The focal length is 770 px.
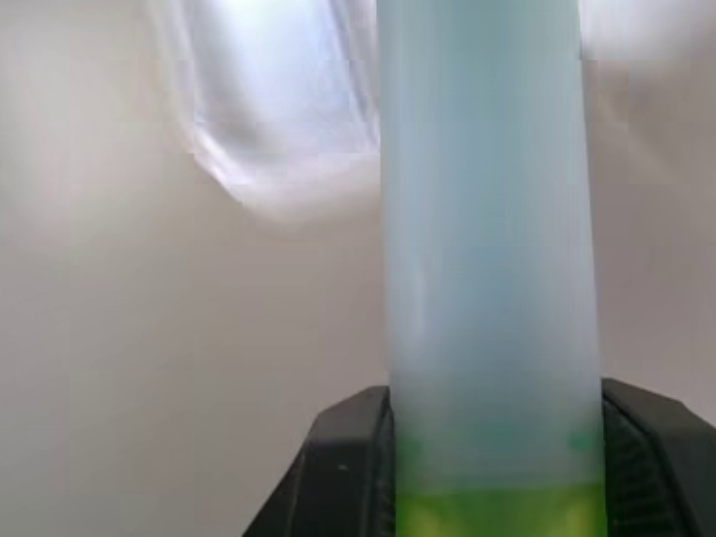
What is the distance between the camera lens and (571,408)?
81 mm

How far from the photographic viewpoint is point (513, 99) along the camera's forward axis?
0.288 ft

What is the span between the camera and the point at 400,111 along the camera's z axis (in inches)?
3.59

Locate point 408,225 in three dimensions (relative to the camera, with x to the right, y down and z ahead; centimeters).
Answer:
(0.6, -0.5, 8.9)

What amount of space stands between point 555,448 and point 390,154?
0.04 m

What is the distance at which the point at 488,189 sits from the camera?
86mm

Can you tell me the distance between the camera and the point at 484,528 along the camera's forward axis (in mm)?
79

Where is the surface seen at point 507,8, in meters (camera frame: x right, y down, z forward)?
(0.017, -0.030, 0.089)

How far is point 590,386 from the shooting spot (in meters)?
0.08

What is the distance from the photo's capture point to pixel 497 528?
79 mm

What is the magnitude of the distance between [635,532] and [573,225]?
0.04m

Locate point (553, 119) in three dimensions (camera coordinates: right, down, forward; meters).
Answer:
(0.023, -0.017, 0.088)

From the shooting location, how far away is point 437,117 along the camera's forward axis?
8.9 cm

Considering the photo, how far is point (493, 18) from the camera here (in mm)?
89
